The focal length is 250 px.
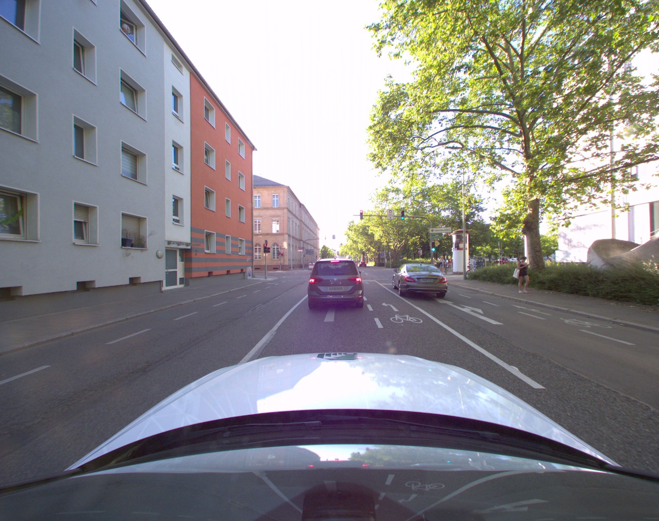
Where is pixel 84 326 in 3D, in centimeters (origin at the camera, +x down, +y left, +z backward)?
(163, 612, -604)

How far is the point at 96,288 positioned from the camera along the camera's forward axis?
864 centimetres

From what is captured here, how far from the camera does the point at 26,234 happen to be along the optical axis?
6.90 metres

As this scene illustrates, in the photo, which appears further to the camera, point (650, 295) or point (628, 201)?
point (628, 201)

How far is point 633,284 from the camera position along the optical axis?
24.6 ft

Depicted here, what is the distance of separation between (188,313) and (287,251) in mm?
32659

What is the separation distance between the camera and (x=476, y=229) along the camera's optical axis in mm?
41727

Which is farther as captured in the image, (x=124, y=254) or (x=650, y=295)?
(x=124, y=254)

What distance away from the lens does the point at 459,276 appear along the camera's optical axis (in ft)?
67.9

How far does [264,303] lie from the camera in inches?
369

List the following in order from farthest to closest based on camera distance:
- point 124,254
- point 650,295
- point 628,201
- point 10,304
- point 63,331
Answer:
point 628,201 → point 124,254 → point 650,295 → point 10,304 → point 63,331

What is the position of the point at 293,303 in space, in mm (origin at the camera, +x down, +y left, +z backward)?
(1587, 1497, -8962)

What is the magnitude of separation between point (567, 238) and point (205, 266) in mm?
32112

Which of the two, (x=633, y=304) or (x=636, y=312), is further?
(x=633, y=304)

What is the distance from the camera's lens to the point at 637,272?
24.6ft

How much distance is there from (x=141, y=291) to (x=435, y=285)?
12157 mm

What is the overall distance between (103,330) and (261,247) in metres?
35.4

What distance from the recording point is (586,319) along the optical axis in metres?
6.51

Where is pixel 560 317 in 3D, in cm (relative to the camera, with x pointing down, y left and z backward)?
(155, -608, -661)

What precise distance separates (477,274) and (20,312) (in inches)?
811

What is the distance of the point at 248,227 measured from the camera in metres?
22.1

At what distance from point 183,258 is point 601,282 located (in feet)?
60.4

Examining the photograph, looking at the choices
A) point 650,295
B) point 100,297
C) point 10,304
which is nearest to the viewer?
point 10,304
